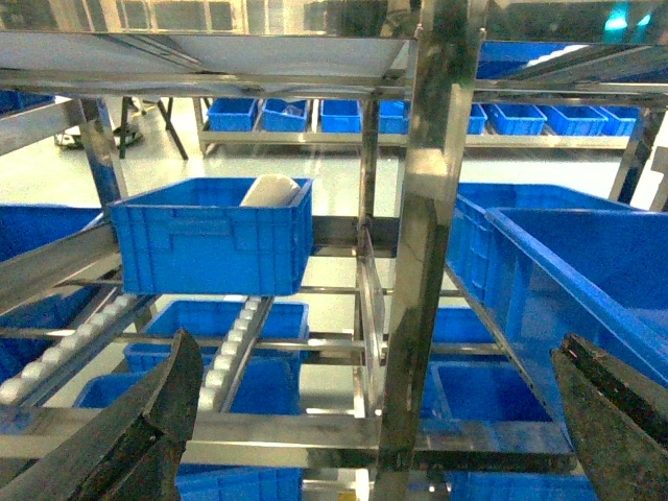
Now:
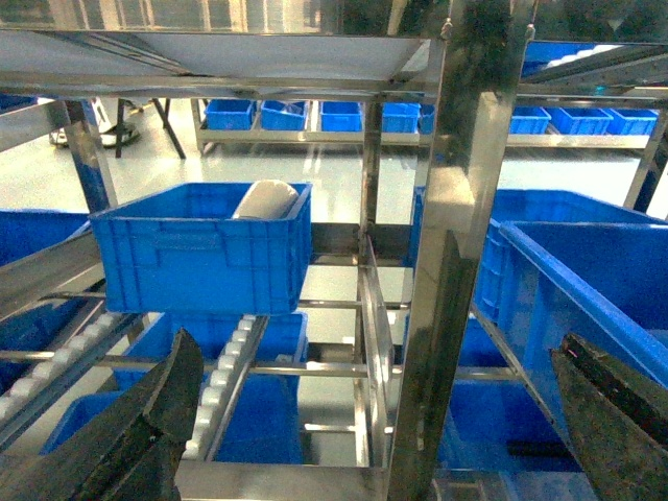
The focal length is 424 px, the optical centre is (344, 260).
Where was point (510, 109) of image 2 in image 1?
[471, 95]
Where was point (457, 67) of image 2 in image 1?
[430, 62]
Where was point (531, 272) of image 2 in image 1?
[512, 252]
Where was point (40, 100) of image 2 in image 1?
[57, 99]
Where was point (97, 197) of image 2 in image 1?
[110, 193]
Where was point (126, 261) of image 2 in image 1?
[142, 246]
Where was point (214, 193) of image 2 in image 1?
[220, 187]
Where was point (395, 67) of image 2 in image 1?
[385, 65]
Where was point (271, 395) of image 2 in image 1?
[274, 379]
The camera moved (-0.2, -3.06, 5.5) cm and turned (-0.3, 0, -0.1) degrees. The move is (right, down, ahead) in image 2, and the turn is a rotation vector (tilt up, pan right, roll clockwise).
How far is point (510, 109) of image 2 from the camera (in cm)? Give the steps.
Same point in image 1: (471, 95)
Lens distortion: small
With the camera's turn undone = (471, 95) rotated by (0.3, 0, 0.1) degrees = (472, 93)
Shift in x = 472 − 510 = -38 px
Pixels from centre = 472 − 344 = 128 px
Depth = (focal length × move right − pixels from centre × move ahead) ÷ shift = (424 × (-0.2) − 128 × 5.5) ÷ (-38) = (-84.8 − 704) ÷ (-38) = -788.8 ÷ (-38) = 20.8 cm
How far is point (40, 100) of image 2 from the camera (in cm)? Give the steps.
Same point in image 1: (57, 99)
Lens distortion: small
With the camera's turn undone = (57, 99) rotated by (0.3, 0, 0.1) degrees = (57, 96)
Shift in x = 57 − 40 = 17 px
Pixels from centre = 57 − 344 = -287 px
Depth = (focal length × move right − pixels from centre × move ahead) ÷ shift = (424 × (-0.2) − (-287) × 5.5) ÷ 17 = (-84.8 − (-1578.5)) ÷ 17 = 1493.7 ÷ 17 = 87.9 cm
